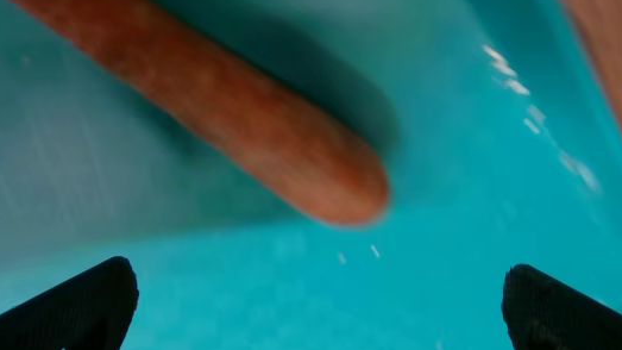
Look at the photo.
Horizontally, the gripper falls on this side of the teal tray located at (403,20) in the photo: left
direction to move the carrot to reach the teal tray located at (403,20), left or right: right
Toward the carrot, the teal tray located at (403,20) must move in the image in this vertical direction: down.
